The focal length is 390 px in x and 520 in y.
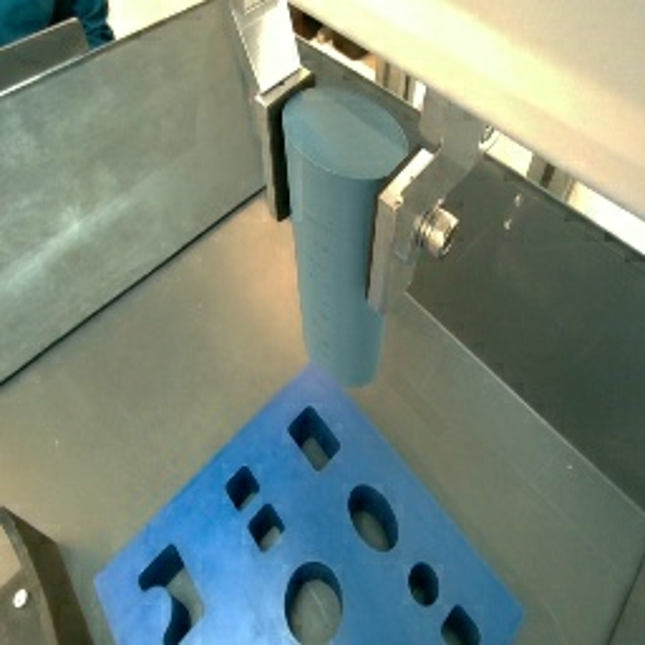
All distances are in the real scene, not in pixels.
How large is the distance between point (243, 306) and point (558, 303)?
1.108 feet

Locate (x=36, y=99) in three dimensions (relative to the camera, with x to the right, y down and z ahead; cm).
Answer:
(-28.4, -17.1, 39.7)

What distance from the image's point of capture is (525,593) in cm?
33.4

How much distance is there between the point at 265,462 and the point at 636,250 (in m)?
0.315

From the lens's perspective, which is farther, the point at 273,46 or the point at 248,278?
the point at 248,278

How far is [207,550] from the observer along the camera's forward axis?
310 millimetres

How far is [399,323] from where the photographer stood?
47.3 cm

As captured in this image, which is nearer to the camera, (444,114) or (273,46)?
(444,114)

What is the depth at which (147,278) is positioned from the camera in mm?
516

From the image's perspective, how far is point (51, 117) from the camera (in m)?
0.411

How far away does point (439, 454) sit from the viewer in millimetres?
394

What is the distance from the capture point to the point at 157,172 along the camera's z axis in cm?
50.4

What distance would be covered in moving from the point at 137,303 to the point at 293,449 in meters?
0.274

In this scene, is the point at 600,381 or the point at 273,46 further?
the point at 600,381

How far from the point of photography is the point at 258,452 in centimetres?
34.7

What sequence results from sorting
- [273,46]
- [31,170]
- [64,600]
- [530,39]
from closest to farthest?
[530,39] → [273,46] → [64,600] → [31,170]

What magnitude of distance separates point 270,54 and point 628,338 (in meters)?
0.337

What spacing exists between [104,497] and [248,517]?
16.3 centimetres

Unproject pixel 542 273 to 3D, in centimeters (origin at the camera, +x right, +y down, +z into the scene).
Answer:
(20.2, -3.2, 34.6)

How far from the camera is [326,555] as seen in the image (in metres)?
0.306

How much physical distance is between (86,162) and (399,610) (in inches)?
18.43

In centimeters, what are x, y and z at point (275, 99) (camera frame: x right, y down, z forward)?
(-1.3, -5.3, 12.5)

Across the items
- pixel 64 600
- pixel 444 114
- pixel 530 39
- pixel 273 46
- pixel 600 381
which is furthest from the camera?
pixel 600 381
